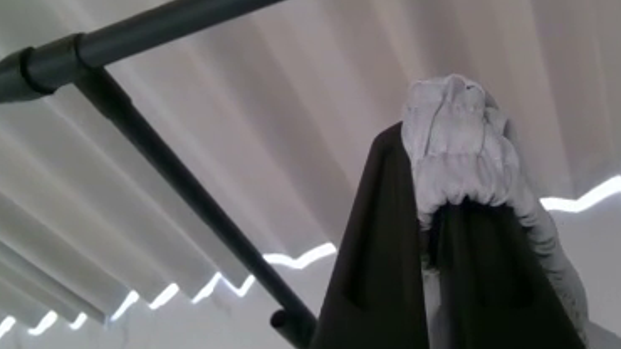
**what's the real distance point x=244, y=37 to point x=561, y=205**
The actual distance between point x=244, y=37 and point x=561, y=205 is close to 0.911 m.

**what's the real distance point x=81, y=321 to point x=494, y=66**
The actual distance between point x=81, y=321 and point x=494, y=66 is close to 1.564 m.

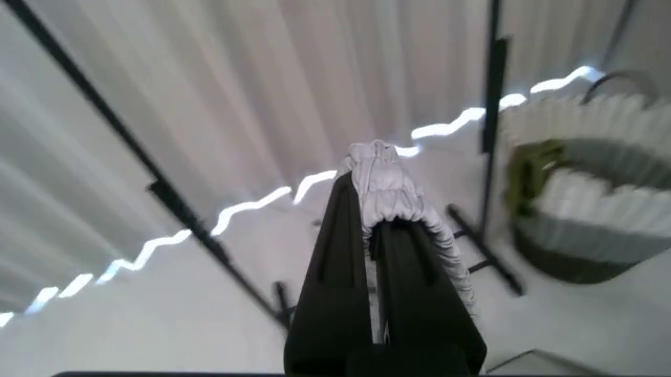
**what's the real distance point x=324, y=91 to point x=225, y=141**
The actual distance between point x=324, y=91 and point x=225, y=141 is close to 0.430 m.

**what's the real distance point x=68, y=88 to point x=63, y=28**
The actual distance between point x=68, y=88 and point x=63, y=28 is close to 0.174 m.

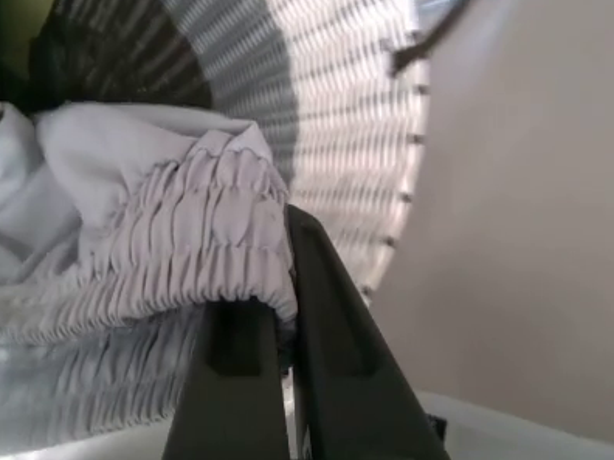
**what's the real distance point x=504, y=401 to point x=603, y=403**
The actual distance between point x=504, y=401 and point x=603, y=403 is close to 0.136 m.

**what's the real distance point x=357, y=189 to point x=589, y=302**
The actual distance between point x=357, y=189 and point x=589, y=302 is close to 0.573 m.

